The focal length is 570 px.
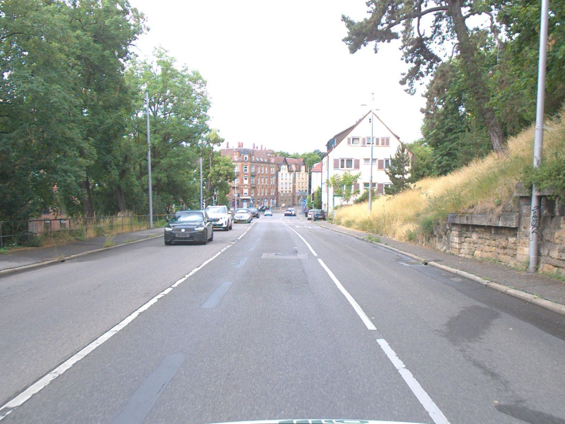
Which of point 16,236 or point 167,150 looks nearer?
point 16,236

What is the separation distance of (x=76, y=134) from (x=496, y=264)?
1756cm

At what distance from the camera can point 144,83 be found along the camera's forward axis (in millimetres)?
48333

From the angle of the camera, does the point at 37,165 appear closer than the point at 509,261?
No

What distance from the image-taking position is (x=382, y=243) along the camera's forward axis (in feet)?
82.7

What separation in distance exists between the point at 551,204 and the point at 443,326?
6.43m

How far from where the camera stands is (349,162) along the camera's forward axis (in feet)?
241

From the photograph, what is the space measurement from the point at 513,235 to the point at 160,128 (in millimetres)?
38684

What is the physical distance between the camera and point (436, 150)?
6422 centimetres

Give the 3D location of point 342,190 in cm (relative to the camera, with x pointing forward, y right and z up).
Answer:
(6485, 677, 234)

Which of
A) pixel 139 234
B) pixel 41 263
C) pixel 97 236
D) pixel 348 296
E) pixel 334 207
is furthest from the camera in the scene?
pixel 334 207

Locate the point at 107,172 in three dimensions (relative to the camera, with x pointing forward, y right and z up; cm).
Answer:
(2809, -859, 182)

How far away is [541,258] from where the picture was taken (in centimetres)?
1290

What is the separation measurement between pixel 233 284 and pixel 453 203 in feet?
35.0

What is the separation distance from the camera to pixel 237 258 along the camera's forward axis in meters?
17.3

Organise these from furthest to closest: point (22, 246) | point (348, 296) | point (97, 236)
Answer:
point (97, 236) > point (22, 246) > point (348, 296)

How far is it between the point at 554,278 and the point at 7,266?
13107mm

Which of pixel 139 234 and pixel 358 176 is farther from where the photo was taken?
pixel 358 176

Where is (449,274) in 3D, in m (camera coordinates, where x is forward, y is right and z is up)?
(13.98, 4.12, -1.46)

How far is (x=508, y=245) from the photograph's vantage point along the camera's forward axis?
14864mm

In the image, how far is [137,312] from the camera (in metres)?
8.45

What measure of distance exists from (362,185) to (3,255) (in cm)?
5929

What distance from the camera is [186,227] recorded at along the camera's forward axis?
80.6ft
